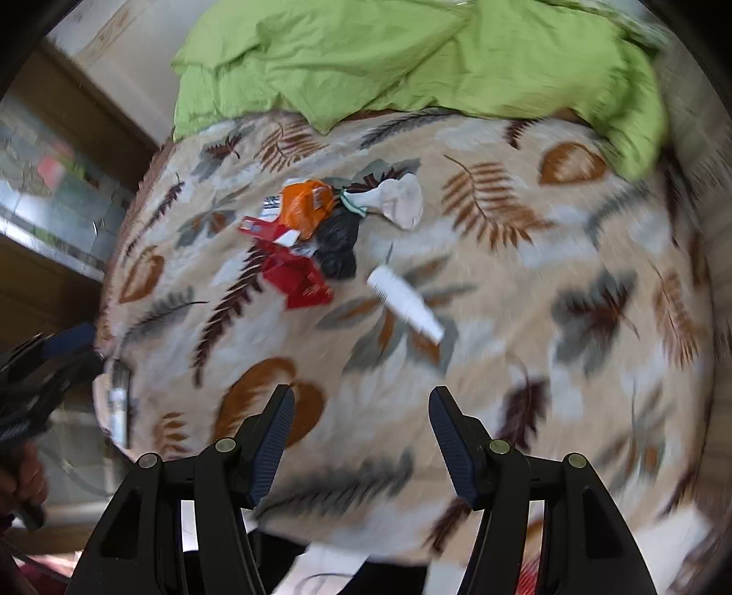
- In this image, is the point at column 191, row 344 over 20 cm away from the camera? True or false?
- True
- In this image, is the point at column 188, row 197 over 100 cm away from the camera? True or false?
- False
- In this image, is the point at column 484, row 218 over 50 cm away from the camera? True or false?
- False
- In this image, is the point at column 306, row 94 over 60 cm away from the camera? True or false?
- False
